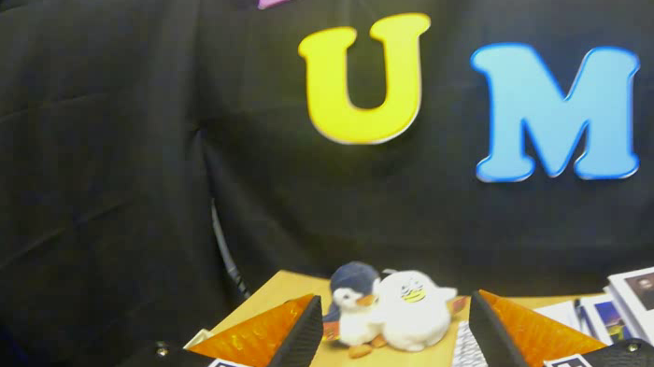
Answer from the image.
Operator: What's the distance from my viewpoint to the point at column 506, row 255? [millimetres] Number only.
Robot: 581
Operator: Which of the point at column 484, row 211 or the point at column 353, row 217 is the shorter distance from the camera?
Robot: point at column 484, row 211
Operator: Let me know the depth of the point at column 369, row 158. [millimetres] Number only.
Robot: 706
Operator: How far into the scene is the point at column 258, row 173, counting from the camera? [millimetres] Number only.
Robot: 942
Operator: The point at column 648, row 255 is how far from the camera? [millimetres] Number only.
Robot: 371
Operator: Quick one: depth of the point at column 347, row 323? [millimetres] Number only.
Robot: 540
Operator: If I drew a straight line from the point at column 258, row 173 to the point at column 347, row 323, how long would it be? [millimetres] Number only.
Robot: 583
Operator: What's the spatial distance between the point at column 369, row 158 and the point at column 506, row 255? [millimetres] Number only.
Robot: 411
